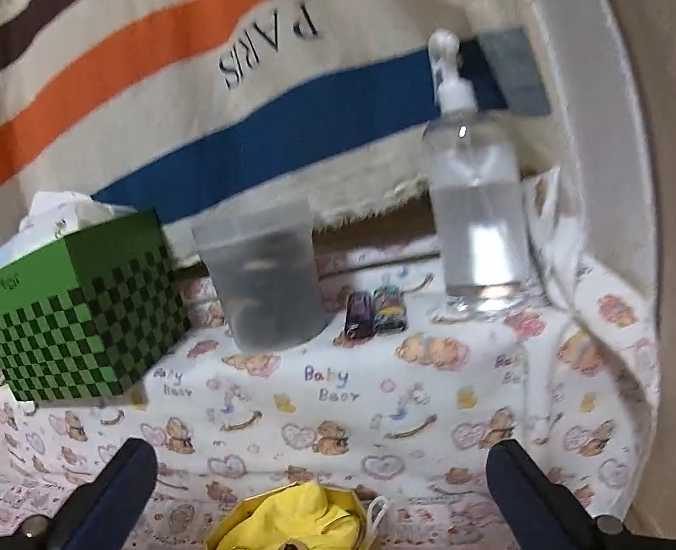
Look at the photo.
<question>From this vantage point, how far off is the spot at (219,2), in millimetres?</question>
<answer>Somewhere near 280 mm.</answer>
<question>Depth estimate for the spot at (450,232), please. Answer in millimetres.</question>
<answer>It's roughly 291 mm from the lens.</answer>
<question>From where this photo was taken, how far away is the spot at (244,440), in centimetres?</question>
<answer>Close to 28.8 cm.</answer>
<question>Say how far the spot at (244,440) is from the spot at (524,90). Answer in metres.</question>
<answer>Roughly 0.335 m.</answer>
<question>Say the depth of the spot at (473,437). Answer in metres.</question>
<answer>0.261 m or so.</answer>
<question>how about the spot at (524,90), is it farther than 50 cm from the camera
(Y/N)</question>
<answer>N.</answer>
